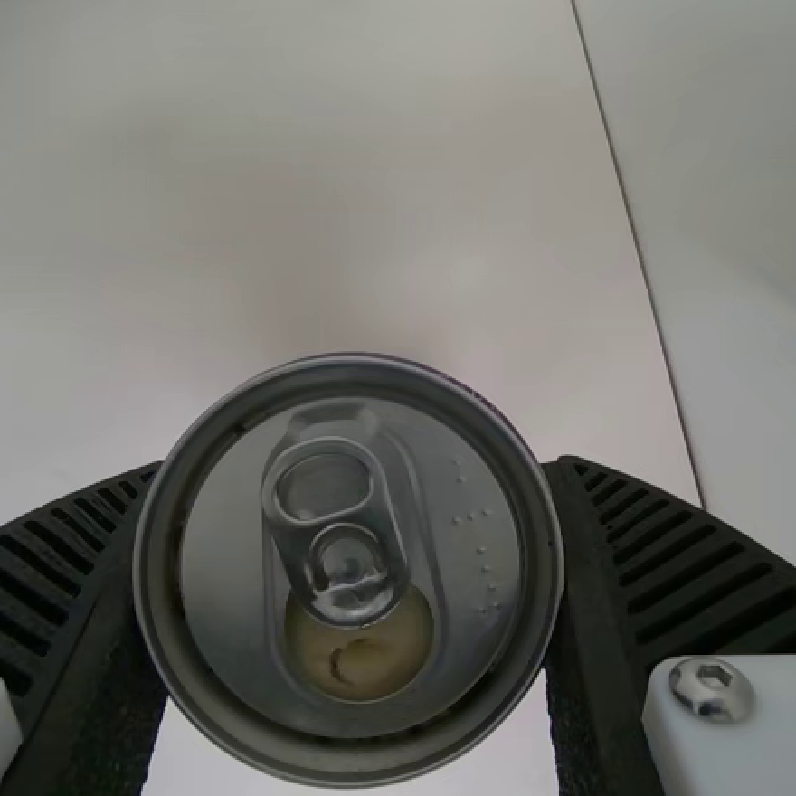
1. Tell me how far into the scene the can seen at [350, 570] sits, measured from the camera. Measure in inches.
approximately 3.3 in
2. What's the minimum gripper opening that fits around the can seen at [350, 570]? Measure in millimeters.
approximately 53 mm
